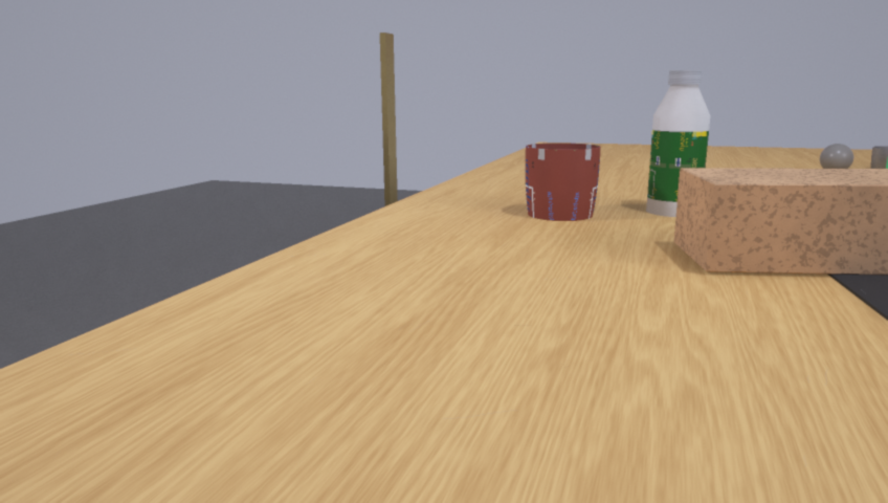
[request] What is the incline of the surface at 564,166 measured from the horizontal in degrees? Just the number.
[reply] 89
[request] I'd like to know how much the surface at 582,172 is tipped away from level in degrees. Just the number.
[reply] 88
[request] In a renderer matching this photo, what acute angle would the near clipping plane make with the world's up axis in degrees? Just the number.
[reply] 15
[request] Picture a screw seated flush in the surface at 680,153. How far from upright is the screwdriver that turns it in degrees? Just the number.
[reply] 90
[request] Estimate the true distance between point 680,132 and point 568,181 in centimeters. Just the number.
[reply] 12.0
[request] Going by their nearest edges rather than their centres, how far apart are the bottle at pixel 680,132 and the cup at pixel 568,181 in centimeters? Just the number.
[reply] 5.6
